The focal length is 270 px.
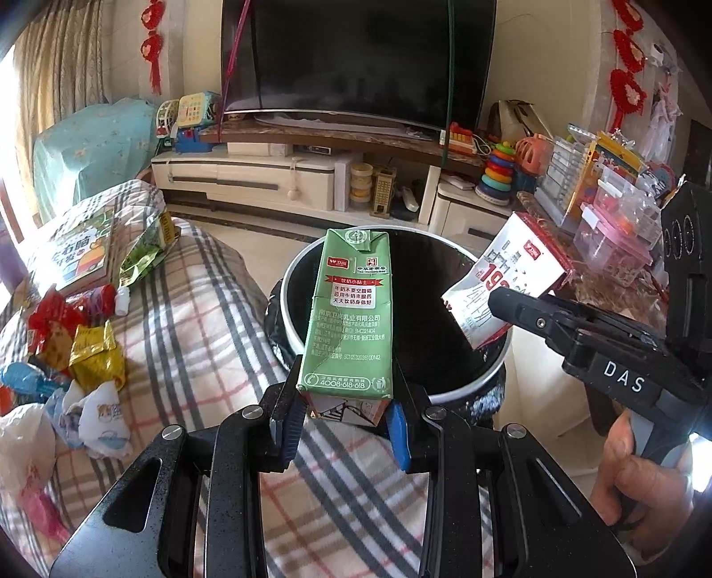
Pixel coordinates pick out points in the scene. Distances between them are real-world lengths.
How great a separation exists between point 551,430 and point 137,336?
699 millimetres

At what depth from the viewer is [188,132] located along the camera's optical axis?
3.697 ft

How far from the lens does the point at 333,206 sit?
3.705 ft

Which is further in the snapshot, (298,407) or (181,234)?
(181,234)

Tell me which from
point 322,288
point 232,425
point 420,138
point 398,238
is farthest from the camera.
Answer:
point 420,138

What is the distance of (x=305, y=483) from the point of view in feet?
0.44

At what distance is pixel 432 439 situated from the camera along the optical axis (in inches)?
2.75

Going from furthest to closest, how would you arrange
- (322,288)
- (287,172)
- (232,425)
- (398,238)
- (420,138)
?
(287,172) → (420,138) → (398,238) → (322,288) → (232,425)

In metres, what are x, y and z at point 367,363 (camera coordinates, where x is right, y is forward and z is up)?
(0.008, 0.091, -0.024)

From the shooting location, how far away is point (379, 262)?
0.12 m

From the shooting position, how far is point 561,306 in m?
0.13

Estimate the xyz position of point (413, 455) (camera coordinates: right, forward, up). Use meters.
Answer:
(0.020, 0.065, -0.045)

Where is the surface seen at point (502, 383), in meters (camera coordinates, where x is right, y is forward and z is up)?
(0.124, 0.179, -0.070)

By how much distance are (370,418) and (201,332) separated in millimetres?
168

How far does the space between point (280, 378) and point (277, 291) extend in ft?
0.33

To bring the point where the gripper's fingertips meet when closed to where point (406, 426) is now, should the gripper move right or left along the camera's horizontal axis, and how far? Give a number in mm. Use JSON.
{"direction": "right", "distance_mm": 19}

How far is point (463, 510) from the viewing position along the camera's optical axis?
0.04 meters

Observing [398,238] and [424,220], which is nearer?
[398,238]

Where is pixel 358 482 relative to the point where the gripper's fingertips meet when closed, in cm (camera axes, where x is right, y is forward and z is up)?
(1.0, 0.6, -7.9)

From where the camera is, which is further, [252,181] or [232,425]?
[252,181]

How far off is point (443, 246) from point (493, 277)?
13.8cm

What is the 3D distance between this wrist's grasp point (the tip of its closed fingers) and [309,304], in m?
0.12

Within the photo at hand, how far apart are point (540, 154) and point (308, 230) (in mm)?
1014

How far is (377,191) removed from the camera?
1073 millimetres

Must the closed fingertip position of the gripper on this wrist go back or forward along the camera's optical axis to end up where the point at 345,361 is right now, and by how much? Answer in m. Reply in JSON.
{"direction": "back", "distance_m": 0.039}

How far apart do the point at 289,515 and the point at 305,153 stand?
1.23 metres

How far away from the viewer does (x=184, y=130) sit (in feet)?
3.71
